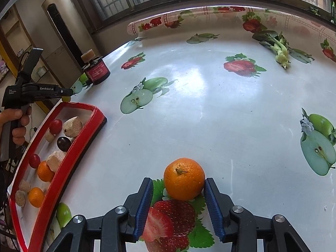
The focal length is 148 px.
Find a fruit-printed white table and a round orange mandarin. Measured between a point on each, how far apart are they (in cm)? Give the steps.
Fruit-printed white table: pixel (220, 112), depth: about 16.8 cm
Round orange mandarin: pixel (183, 179), depth: about 10.7 cm
Offset across the image: about 7.9 cm
Depth offset = 16.8 - 10.7 = 6.1 cm
Distance = sqrt(offset across the image^2 + depth offset^2) = sqrt(7.9^2 + 6.1^2) = 10.0 cm
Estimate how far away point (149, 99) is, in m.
0.215
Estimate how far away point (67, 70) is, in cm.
141.8
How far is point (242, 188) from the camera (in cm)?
11.8
